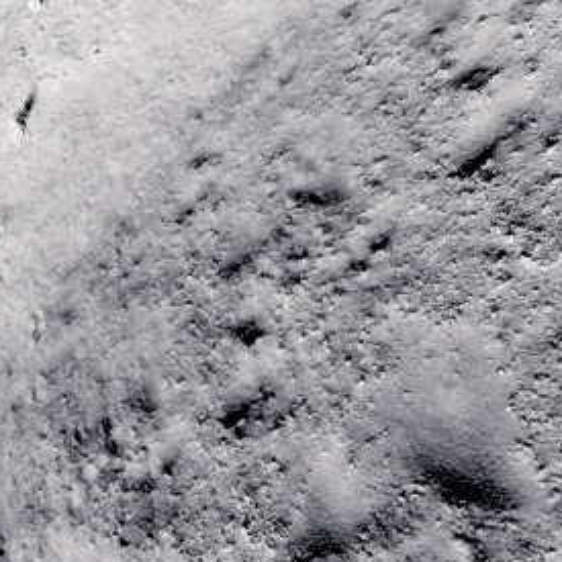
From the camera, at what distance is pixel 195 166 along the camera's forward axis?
11.4m

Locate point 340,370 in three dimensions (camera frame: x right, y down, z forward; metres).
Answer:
(0.65, 0.92, 6.92)

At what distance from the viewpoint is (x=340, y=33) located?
9.30 meters

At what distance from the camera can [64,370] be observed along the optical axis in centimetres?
1228

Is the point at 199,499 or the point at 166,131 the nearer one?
the point at 199,499

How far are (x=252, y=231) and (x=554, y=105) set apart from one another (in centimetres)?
465

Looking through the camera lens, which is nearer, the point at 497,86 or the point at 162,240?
the point at 497,86

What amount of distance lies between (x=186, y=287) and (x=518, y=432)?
6.16 meters

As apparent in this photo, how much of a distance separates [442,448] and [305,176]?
4.36m

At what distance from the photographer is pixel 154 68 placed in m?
13.9

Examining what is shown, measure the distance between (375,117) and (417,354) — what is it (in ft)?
10.8

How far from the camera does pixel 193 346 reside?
941cm

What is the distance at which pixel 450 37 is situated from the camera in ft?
23.8

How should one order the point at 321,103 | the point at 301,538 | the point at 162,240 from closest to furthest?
1. the point at 301,538
2. the point at 321,103
3. the point at 162,240

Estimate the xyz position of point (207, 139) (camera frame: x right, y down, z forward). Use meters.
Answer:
(-1.24, -2.50, 11.43)

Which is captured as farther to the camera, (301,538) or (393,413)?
(301,538)

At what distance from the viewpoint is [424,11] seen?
7.81 metres

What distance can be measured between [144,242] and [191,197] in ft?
4.47

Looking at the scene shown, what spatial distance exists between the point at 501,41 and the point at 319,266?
3.25 meters

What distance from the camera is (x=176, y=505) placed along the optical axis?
8.40m

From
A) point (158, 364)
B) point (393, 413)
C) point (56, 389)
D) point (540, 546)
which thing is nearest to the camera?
point (540, 546)

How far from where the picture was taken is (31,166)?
55.3 feet

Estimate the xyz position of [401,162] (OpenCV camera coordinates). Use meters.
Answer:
(1.40, -1.37, 7.30)
